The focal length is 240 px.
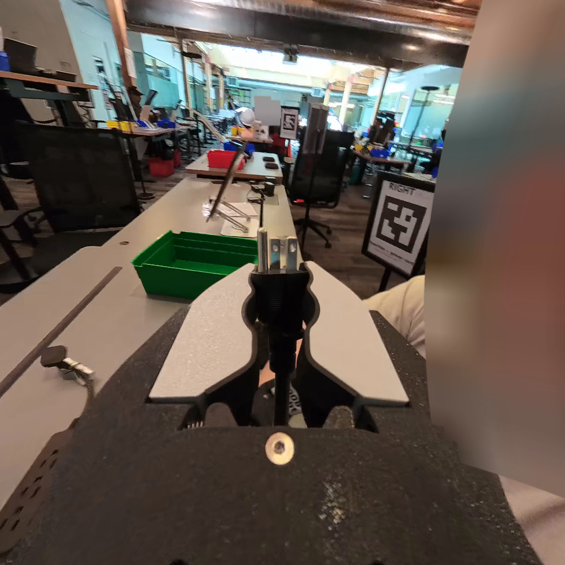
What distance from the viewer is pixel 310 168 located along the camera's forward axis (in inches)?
84.45

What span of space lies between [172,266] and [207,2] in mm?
5895

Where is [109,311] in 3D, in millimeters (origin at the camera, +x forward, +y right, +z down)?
(574, -419, 70)

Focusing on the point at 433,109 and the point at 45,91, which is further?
the point at 433,109

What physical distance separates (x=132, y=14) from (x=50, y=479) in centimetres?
708.5

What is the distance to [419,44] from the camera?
186.15 inches

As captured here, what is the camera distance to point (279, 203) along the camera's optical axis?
5.006ft

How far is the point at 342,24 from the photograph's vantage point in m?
4.54

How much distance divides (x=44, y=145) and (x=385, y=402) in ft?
6.20

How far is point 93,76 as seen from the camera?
15.833 feet

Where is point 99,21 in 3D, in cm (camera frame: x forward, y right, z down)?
(468.6, -361.0, -515.7)

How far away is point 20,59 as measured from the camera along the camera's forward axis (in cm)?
176.5

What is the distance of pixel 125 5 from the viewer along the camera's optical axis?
4.37 metres

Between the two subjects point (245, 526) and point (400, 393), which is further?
point (400, 393)

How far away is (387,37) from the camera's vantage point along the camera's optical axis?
15.290ft

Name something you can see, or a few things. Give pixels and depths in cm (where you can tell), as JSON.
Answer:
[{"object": "black-and-white marker sign", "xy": [398, 226], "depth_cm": 78.2}, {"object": "grey desk", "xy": [92, 309], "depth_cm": 57.4}, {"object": "green bin", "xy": [189, 265]}, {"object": "black plug", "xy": [279, 301], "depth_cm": 11.4}]

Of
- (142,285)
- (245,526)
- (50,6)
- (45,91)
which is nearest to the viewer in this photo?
(245,526)

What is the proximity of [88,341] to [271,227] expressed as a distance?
33.85 inches
